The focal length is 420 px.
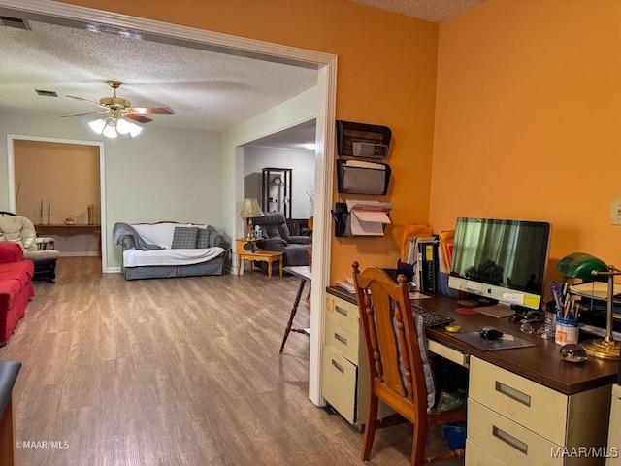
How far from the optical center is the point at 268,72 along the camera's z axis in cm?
394

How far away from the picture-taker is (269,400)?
2.57 m

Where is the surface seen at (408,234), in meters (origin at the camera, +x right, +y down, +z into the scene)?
(0.59, 0.01, 2.52)

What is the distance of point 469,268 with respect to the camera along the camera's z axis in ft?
6.62

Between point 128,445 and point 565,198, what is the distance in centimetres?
241

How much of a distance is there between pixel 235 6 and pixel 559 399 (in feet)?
7.01

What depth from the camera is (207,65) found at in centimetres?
372

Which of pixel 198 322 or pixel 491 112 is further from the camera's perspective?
pixel 198 322

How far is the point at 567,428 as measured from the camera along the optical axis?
3.78 feet

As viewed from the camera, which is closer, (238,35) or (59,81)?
(238,35)

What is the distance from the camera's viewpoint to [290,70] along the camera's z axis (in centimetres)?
387

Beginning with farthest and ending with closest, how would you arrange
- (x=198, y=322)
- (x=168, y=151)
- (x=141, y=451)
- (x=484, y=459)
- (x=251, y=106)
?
(x=168, y=151) → (x=251, y=106) → (x=198, y=322) → (x=141, y=451) → (x=484, y=459)

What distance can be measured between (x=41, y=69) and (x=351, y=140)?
3.39 m

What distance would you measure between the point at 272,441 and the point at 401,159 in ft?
5.80

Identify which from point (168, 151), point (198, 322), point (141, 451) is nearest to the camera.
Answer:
point (141, 451)

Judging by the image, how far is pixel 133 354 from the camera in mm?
3250

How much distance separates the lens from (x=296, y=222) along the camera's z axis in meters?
8.52

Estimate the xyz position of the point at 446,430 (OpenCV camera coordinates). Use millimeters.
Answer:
(667, 966, 2035)

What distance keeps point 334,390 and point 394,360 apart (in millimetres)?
737

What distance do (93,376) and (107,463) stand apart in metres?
1.08

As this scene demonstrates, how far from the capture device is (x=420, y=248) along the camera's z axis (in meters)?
2.32

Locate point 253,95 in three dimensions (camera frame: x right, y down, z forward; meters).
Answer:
(-0.66, -1.59, 4.82)

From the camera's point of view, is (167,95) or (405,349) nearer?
(405,349)
